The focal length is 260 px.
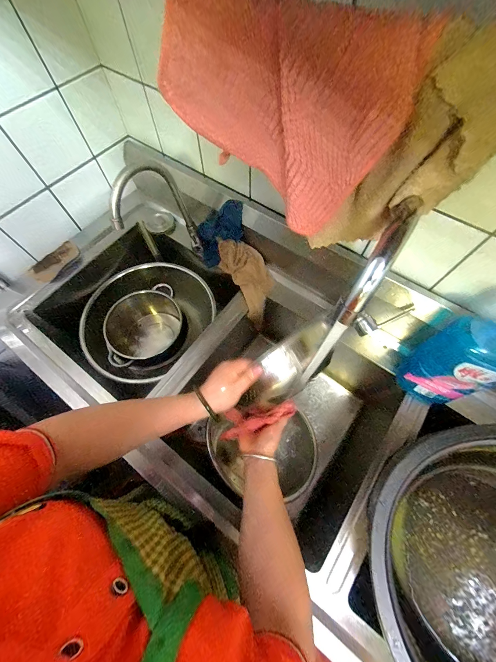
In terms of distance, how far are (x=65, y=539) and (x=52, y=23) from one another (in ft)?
3.01

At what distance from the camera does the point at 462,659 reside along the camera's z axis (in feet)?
1.36

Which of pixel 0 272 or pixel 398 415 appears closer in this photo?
pixel 398 415

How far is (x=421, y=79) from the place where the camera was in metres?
0.21

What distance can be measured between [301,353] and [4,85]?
0.85m

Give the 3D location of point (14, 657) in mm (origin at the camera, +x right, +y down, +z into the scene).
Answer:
(-123, 171, 135)

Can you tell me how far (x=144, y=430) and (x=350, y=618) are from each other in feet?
1.47

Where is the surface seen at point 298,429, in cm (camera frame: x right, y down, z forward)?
(13.6, 26.2, 68.9)

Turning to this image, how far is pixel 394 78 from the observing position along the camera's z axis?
0.700 ft

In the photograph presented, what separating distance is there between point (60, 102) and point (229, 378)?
2.430ft

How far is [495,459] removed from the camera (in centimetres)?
47.8

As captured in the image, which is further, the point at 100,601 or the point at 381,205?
the point at 381,205

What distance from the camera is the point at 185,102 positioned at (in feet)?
0.96

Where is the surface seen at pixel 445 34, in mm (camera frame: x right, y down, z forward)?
(146, -220, 191)

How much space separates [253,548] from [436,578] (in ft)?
1.27

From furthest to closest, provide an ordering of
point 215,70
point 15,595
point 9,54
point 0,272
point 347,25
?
point 0,272 > point 9,54 > point 215,70 > point 347,25 > point 15,595

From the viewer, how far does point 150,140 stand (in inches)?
28.26

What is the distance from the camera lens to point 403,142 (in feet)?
0.82

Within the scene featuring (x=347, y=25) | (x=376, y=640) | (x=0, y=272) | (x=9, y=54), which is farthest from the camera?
(x=0, y=272)

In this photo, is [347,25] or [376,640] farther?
[376,640]

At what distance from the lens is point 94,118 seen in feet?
2.10

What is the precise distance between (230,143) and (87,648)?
18.38 inches

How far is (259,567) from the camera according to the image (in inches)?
12.35
